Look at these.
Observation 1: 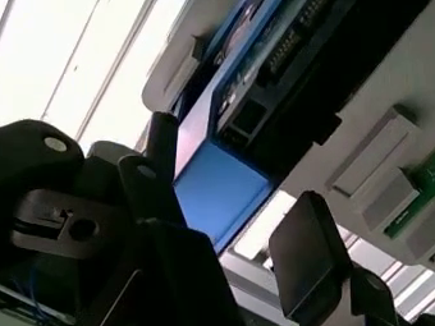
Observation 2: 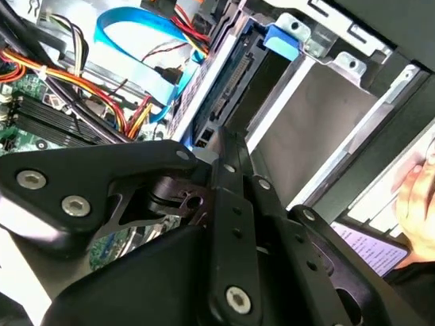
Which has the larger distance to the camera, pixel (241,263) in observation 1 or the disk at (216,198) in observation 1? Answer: pixel (241,263) in observation 1
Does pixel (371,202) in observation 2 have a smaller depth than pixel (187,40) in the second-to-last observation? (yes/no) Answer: no
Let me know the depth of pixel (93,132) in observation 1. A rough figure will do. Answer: approximately 12 inches
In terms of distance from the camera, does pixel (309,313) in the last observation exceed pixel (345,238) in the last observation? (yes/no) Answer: no
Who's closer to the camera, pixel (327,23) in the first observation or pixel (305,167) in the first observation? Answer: pixel (327,23) in the first observation
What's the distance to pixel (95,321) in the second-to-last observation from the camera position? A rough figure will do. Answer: approximately 4 inches
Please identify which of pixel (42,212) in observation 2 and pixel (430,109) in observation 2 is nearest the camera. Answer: pixel (42,212) in observation 2
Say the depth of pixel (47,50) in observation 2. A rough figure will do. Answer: approximately 11 inches
